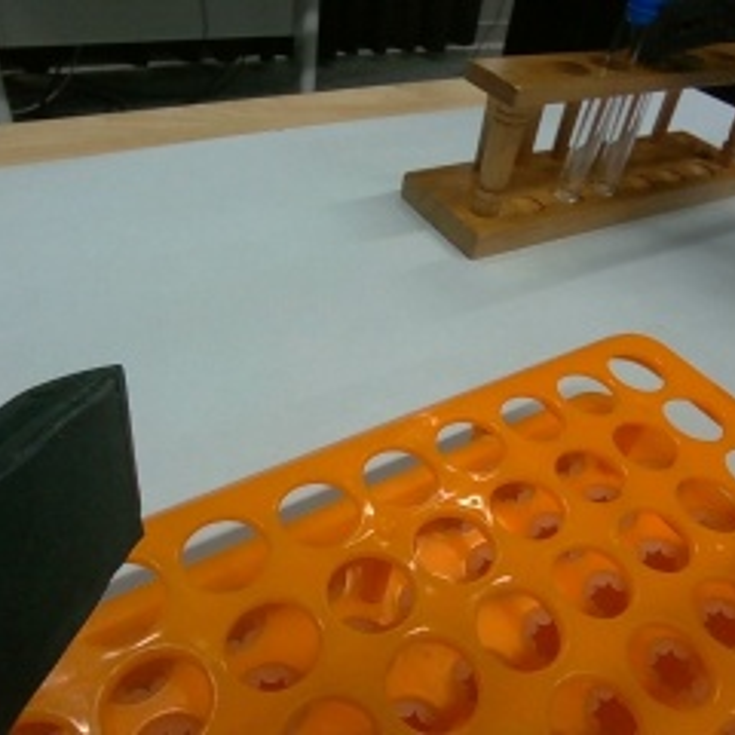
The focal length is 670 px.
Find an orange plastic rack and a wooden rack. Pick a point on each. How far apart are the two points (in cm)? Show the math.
Orange plastic rack: pixel (522, 568), depth ≈ 14.9 cm
Wooden rack: pixel (491, 203), depth ≈ 33.2 cm
Difference across the image ≈ 12.8 cm
Depth difference = 33.2 − 14.9 = 18.3 cm
Distance = √(difference across the image² + depth difference²) = √(12.8² + 18.3²) = 22.3 cm
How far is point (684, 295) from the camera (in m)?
0.336
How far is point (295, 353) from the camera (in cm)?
26.5
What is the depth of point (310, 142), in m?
0.409
